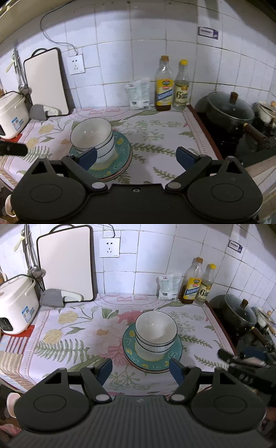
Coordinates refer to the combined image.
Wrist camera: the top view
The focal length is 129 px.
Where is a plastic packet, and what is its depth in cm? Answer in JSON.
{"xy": [139, 94], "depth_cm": 60.3}
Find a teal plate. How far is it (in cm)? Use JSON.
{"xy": [123, 151], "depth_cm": 39.2}
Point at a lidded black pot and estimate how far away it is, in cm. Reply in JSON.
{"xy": [229, 108], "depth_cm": 43.6}
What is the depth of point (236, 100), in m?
0.458
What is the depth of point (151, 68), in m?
0.568
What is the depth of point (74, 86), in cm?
60.8
